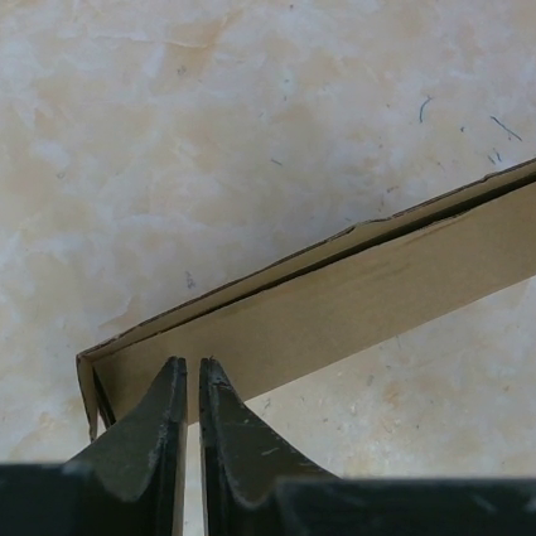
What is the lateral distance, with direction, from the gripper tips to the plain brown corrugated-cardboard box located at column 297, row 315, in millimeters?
33 right

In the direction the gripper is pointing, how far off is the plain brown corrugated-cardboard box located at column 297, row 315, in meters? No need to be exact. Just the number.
0.03

